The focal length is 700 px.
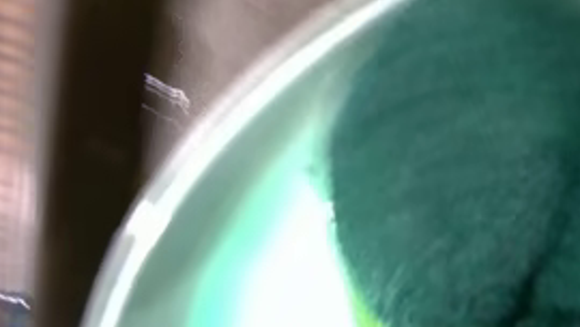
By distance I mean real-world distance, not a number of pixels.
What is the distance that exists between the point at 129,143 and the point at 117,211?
1.2cm

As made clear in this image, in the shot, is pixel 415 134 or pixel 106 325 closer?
pixel 415 134

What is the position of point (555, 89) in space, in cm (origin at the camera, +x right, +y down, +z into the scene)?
(3.2, -0.9, 8.0)

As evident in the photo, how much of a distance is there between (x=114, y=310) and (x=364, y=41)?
2.41 inches

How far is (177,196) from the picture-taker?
4.27 inches

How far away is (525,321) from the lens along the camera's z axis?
0.079m

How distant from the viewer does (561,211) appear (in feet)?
0.265

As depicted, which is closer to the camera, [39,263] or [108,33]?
[108,33]

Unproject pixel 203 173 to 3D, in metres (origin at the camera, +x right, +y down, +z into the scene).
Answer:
(-0.012, 0.001, 0.105)

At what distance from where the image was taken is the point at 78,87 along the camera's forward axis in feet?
0.352

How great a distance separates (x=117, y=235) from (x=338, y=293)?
3.5 cm

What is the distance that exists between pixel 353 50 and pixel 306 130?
0.52 inches

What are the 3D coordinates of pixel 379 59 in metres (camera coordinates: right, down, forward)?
(0.011, -0.013, 0.086)

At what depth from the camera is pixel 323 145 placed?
95 millimetres

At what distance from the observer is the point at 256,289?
110 mm

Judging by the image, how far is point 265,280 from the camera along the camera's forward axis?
0.108m

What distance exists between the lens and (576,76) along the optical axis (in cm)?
7.9

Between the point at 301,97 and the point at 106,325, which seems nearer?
the point at 301,97

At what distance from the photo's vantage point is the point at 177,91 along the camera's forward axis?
10.3cm
